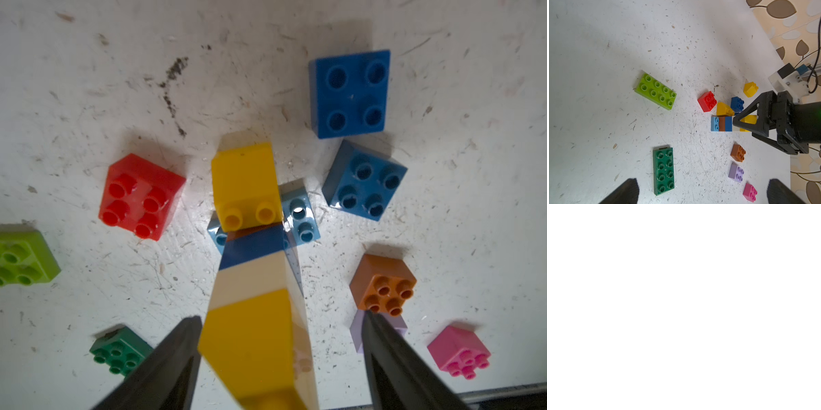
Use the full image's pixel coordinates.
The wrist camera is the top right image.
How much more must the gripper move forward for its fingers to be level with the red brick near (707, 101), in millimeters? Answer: about 199mm
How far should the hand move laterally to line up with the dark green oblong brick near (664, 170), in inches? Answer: 2.5in to the left
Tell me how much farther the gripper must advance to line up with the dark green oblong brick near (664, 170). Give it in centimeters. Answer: about 9.0cm
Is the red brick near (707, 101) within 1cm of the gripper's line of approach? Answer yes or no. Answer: no
